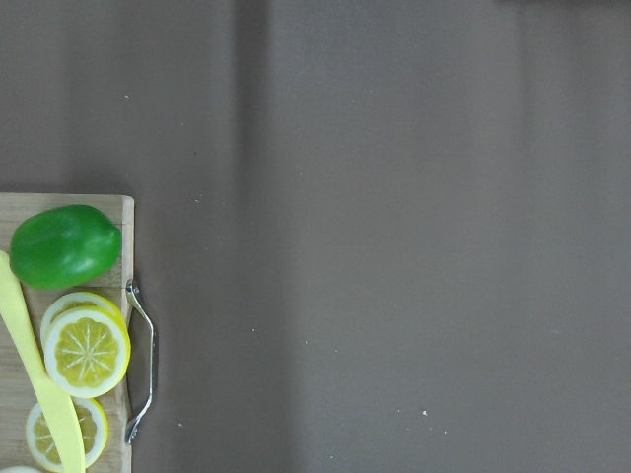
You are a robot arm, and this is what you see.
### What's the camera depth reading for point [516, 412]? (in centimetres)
32.0

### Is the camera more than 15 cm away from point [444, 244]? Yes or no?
yes

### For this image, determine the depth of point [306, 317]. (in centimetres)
32.6

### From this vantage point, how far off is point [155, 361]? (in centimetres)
33.0

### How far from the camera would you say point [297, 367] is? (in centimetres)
32.7

